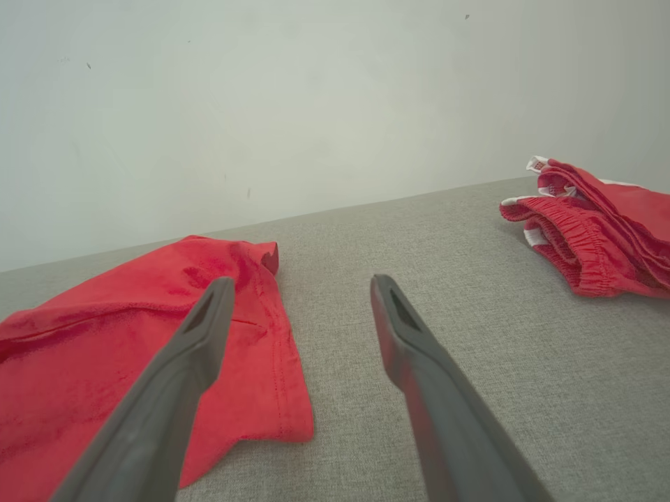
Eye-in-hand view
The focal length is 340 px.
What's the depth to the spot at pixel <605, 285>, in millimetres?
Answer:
224 millimetres
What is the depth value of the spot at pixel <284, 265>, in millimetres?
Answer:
332 millimetres
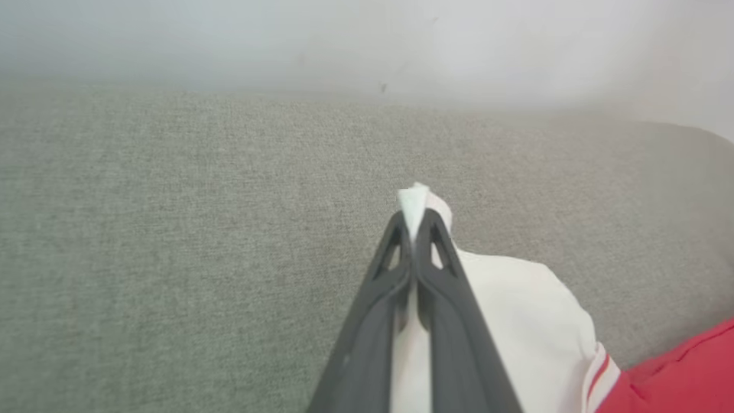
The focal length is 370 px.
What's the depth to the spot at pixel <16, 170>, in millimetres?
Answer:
147 millimetres
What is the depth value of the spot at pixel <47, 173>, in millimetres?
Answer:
148 millimetres
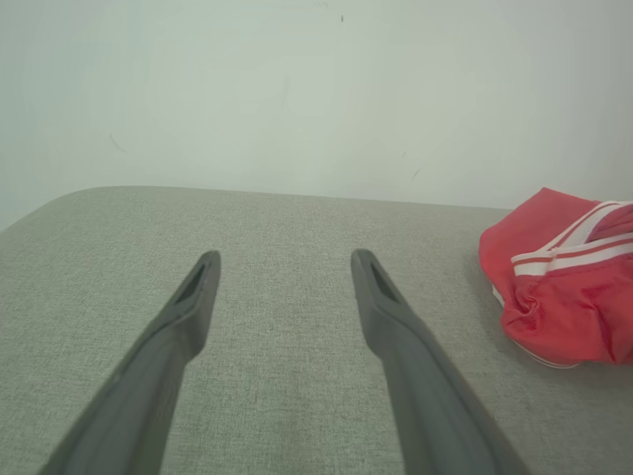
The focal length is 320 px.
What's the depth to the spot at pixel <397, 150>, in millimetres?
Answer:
643 millimetres
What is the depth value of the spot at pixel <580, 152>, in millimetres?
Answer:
674 millimetres
